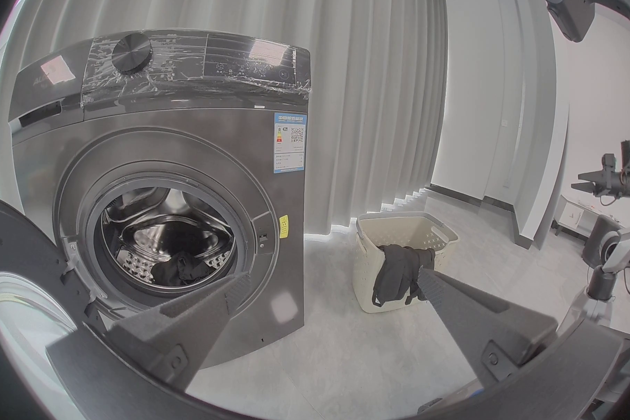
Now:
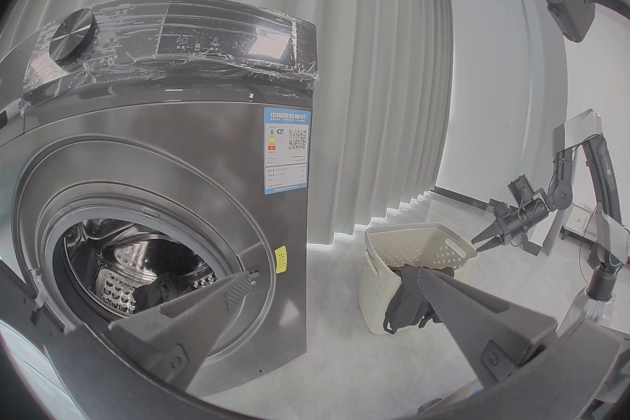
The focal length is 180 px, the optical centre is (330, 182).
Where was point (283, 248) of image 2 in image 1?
[285, 216]
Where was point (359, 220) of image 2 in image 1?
[355, 213]
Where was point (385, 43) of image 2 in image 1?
[378, 49]
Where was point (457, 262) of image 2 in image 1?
[440, 246]
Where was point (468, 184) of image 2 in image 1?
[462, 181]
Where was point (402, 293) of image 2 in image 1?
[385, 266]
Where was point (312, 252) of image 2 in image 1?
[310, 242]
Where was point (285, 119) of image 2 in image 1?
[288, 121]
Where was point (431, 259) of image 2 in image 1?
[419, 246]
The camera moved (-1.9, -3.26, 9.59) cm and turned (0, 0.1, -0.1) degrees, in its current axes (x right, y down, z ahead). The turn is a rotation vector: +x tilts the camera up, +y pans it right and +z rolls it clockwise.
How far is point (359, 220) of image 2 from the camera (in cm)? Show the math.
Match in image 1: (355, 213)
Lens distortion: small
Corrected for the turn = (355, 213) rotated by (0, -0.1, 0.1) degrees = (355, 213)
Shift in y = 213 − 220 = -7 px, too small to triangulate
Depth by eye ≈ 125.8 cm
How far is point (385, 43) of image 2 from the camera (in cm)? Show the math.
Match in image 1: (378, 49)
Lens distortion: too large to triangulate
Depth by eye ≈ 86.8 cm
